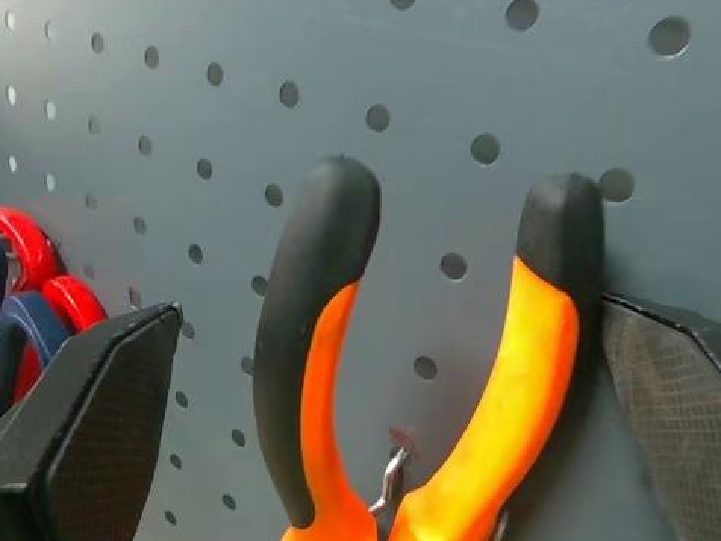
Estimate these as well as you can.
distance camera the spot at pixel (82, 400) approximately 6.8 centimetres
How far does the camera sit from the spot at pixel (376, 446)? approximately 13.7 centimetres
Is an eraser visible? no
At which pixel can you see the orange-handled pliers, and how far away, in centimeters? (312, 361), 8.7 centimetres
